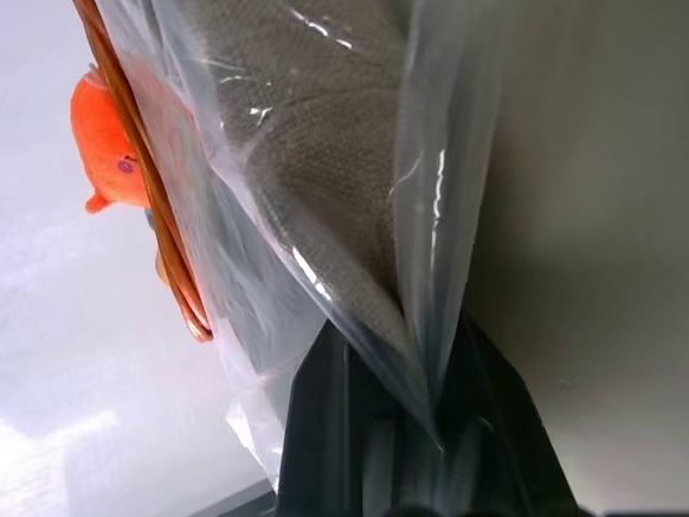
Q: Is the surface at 261,30 out past 10 cm from the camera? Return a boolean.
A: false
Q: Which sits in front relative to the camera, the surface at 502,437 or the surface at 145,375?
A: surface at 502,437
Q: The surface at 502,437 from the surface at 122,176, distance (centimeters)? Digits only.
A: 25.3
Q: Can you tell if the surface at 320,110 is closer to the camera than the surface at 122,176? Return a boolean.
A: true
